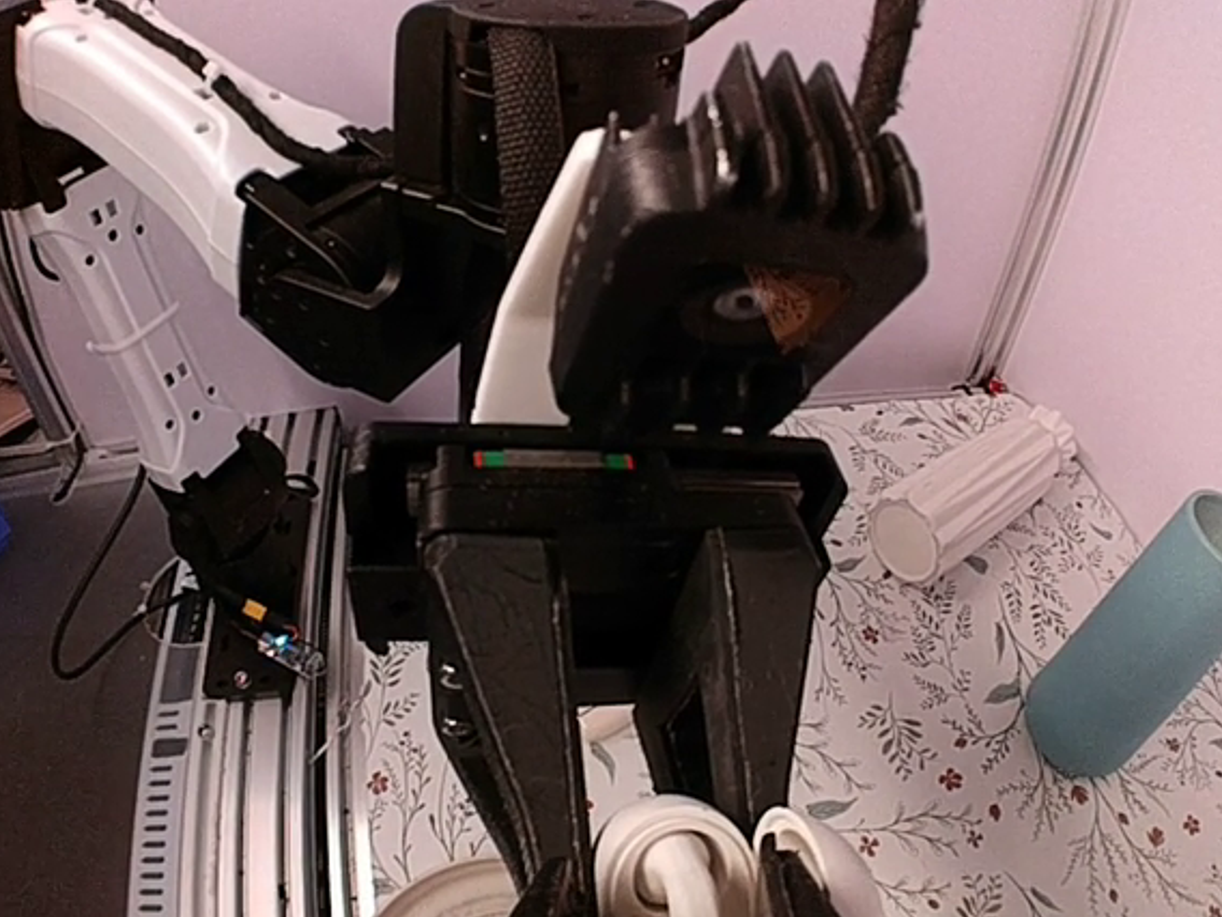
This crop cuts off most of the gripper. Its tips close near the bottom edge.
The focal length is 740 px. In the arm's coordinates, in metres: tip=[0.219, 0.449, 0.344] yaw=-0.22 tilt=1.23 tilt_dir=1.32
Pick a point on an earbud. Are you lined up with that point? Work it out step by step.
Earbud: at (691, 911)
Where the gripper would land, going straight down: (670, 883)
Error right in the picture ≈ 0.003 m
Error up in the picture ≈ -0.003 m
Picture right, in the arm's axes = (cos(yaw), sin(yaw)) = (cos(-0.22), sin(-0.22)) = (0.976, -0.218)
Picture up, in the arm's axes = (-sin(yaw), cos(yaw)) = (0.218, 0.976)
Move = error right · picture right + error up · picture up = 0.003 · (0.976, -0.218) + (-0.003) · (0.218, 0.976) = (0.002, -0.004) m
Goal = tip + move = (0.219, 0.449) + (0.002, -0.004) = (0.221, 0.445) m
Distance to move = √(0.002² + (-0.004)²) = 0.004 m
Lined up (within 0.02 m)? 0.004 < 0.02, so yes
